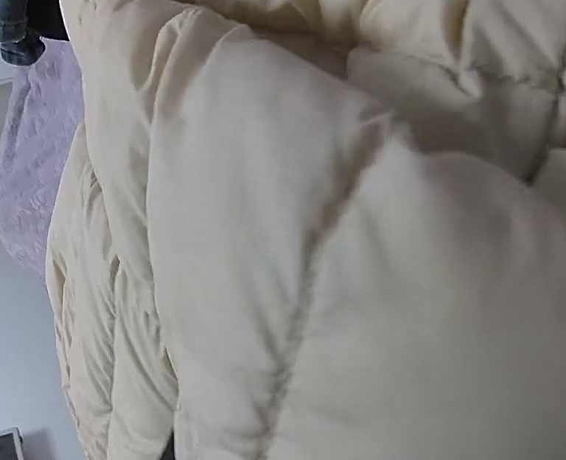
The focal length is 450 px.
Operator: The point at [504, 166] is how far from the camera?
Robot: 2.5 inches
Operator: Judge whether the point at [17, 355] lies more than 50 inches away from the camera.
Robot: yes
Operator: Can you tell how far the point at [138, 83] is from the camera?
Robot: 3.5 inches
